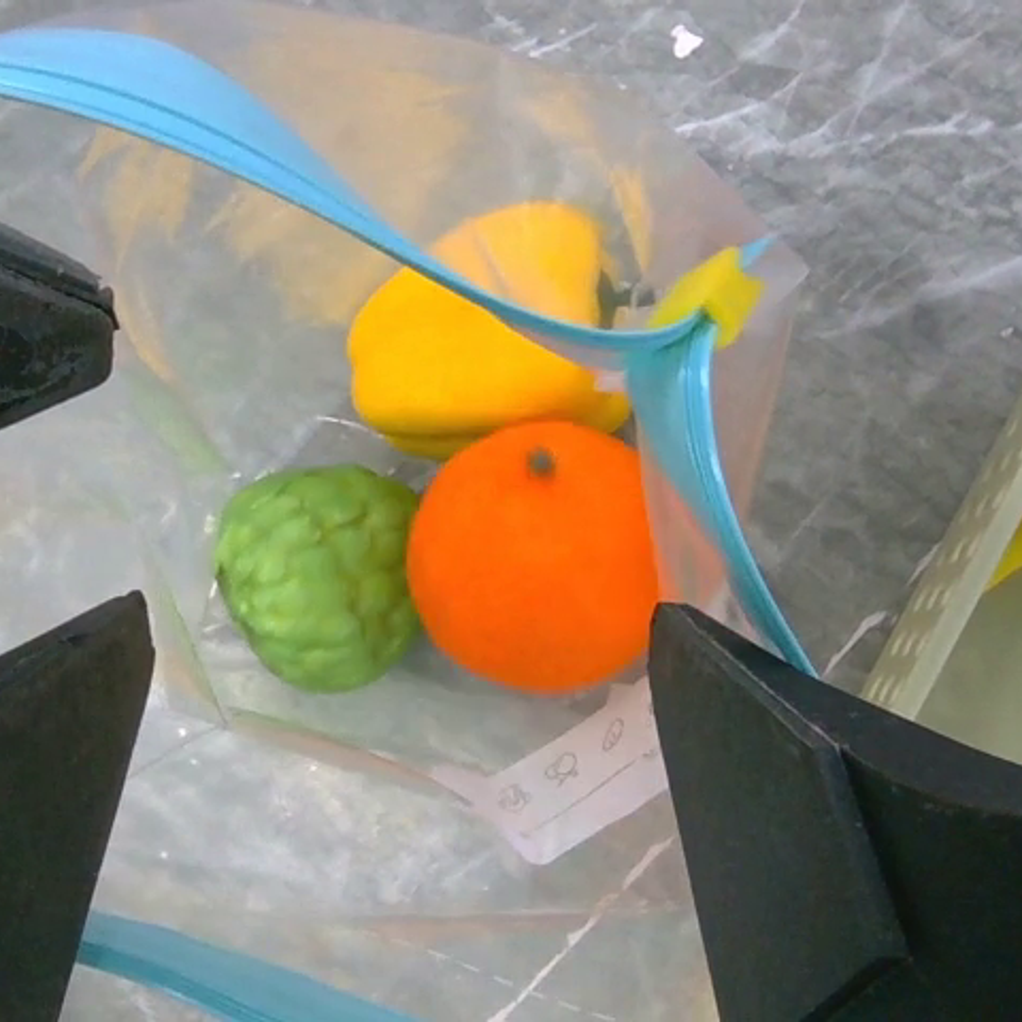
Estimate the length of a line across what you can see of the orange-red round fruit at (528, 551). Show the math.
Real span ≈ 7.4 cm
Edge pixels: (510, 427), (549, 693)
Span in the image = sqrt((549 - 510)^2 + (693 - 427)^2) = 269 px
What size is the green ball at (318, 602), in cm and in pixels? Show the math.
Real span ≈ 6.6 cm
Edge pixels: (314, 470), (321, 691)
Span in the image = sqrt((321 - 314)^2 + (691 - 470)^2) = 221 px
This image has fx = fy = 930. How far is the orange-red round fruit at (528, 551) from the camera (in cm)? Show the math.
Distance from the camera = focal length * real span / span in the image = 930 * 7.4 / 269 = 25.6 cm
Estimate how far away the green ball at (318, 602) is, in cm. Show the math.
Distance from the camera = focal length * real span / span in the image = 930 * 6.6 / 221 = 27.8 cm
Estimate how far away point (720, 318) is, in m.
0.117
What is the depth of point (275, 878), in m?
0.332
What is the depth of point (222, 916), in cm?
33.5
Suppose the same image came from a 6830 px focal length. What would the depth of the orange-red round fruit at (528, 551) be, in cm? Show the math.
Distance from the camera = focal length * real span / span in the image = 6830 * 7.4 / 269 = 187.9 cm
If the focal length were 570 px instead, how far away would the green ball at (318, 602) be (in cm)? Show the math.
Distance from the camera = focal length * real span / span in the image = 570 * 6.6 / 221 = 17.0 cm
